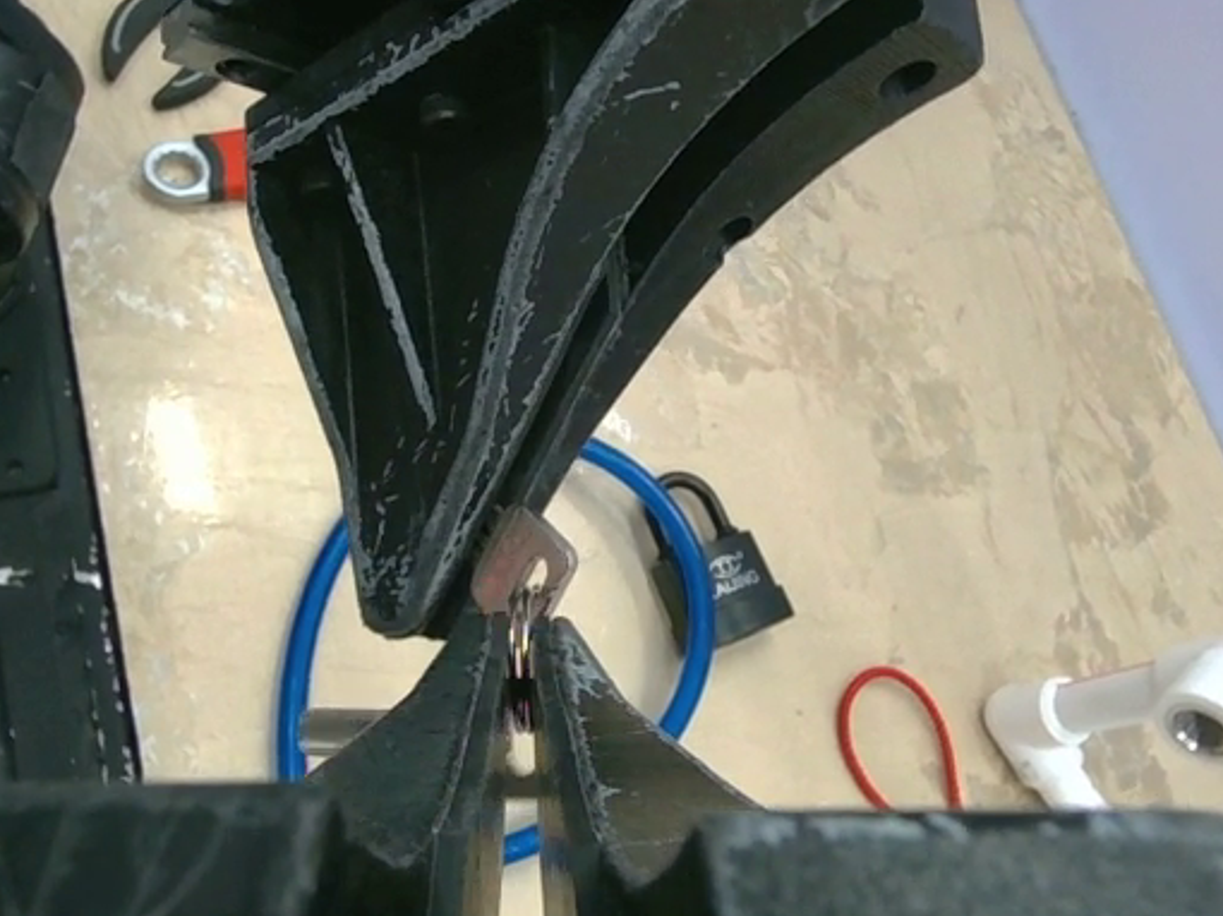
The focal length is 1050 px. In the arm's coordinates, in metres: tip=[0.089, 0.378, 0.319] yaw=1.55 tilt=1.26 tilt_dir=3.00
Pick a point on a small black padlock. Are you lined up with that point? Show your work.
Small black padlock: pixel (751, 605)
Spot straight below the gripper: (257, 826)
Gap right in the picture ≈ 0.214 m
Gap up in the picture ≈ 0.104 m
Picture right, in the arm's axes = (cos(yaw), sin(yaw)) = (cos(1.55), sin(1.55)) = (0.021, 1.000)
Picture up, in the arm's axes = (-sin(yaw), cos(yaw)) = (-1.000, 0.021)
Move = gap right × picture right + gap up × picture up = 0.214 × (0.021, 1.000) + 0.104 × (-1.000, 0.021) = (-0.100, 0.216) m
Goal = tip + move = (0.089, 0.378) + (-0.100, 0.216) = (-0.011, 0.594) m
Length of the move = √((-0.100)² + 0.216²) = 0.238 m
Lined up (within 0.02 m)? 0.238 ≥ 0.02, so no
